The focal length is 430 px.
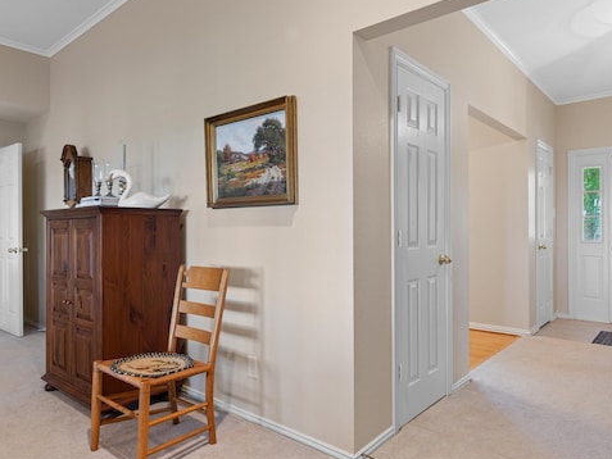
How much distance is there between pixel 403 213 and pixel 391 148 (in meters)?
0.39

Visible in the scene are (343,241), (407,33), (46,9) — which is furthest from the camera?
(46,9)

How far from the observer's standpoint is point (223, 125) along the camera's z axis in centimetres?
268

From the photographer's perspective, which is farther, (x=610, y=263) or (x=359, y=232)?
(x=610, y=263)

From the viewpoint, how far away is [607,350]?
158 inches

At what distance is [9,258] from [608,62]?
21.9 feet

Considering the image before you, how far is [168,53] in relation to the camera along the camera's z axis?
313cm

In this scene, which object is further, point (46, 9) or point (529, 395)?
point (46, 9)

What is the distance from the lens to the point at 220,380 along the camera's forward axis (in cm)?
279

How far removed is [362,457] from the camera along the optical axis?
2129mm

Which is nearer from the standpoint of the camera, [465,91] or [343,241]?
[343,241]

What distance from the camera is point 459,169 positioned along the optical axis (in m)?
3.12

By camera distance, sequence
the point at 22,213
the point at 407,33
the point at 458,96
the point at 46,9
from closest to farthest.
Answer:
the point at 407,33 → the point at 458,96 → the point at 46,9 → the point at 22,213

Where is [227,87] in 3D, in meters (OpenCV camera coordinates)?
(-0.48, -0.87, 2.69)

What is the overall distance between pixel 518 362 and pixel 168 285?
297 centimetres

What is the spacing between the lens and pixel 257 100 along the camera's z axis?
8.24ft

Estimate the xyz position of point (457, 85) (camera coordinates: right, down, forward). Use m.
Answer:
(1.11, -1.06, 3.12)

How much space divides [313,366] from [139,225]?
4.58 ft

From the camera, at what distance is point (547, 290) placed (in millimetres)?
5214

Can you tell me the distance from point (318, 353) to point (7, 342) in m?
3.80

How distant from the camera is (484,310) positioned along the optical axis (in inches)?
193

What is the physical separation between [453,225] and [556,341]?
234cm

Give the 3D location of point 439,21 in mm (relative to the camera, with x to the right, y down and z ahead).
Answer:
(911, -1419, 2903)
